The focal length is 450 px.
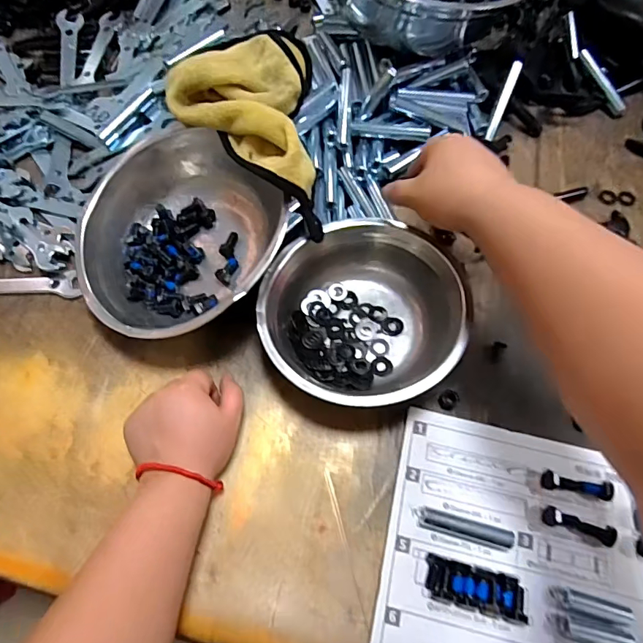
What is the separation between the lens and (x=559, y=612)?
35.7 cm

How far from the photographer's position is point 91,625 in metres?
0.26

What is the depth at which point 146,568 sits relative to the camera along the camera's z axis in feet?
0.99

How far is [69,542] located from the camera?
14.01 inches

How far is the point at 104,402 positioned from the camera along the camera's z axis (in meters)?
0.42

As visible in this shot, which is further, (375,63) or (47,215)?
(375,63)

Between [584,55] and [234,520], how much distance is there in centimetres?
68.3

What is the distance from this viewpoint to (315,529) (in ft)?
1.24

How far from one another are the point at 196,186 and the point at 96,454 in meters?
0.30

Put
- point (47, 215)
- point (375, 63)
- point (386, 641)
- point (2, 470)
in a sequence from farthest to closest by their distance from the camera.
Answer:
point (375, 63) > point (47, 215) > point (2, 470) > point (386, 641)

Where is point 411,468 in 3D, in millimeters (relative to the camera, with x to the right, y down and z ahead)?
(79, 133, 401)

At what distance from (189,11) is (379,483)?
2.278 ft

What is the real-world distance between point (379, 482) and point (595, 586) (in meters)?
0.19

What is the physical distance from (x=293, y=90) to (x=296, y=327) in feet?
0.84

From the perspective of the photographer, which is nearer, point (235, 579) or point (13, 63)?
point (235, 579)

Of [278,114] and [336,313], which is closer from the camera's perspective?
[278,114]

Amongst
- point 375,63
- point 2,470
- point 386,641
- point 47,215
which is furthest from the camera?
point 375,63

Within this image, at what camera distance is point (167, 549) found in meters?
0.32

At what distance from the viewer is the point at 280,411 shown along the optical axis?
42.2cm

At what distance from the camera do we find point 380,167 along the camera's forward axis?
0.53 meters

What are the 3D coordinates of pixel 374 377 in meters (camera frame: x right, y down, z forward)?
(0.049, 0.056, 0.439)

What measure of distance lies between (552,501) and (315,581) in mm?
216

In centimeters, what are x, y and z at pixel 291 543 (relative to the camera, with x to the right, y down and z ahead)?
(-2.7, 19.3, 37.2)
